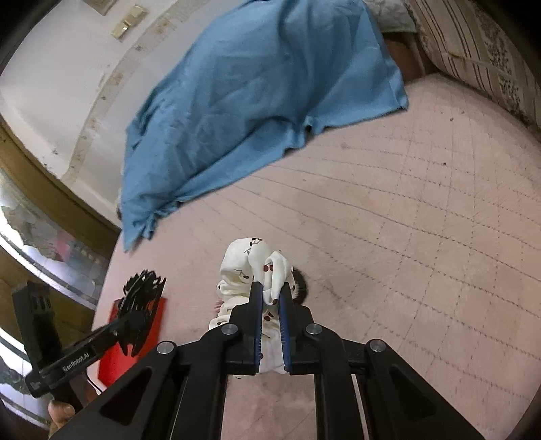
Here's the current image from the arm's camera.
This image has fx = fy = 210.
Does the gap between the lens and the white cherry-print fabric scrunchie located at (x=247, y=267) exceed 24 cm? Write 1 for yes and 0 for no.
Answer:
0
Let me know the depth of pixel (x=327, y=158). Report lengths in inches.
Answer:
Approx. 12.3 in.
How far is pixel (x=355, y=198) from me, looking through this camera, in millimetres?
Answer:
Approx. 240 mm.
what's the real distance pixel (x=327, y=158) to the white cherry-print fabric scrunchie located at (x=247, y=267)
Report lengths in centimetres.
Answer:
Approx. 25.7 cm.
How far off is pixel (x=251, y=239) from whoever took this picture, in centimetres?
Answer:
Approx. 13.8 cm.
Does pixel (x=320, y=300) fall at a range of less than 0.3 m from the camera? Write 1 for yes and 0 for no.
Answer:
1
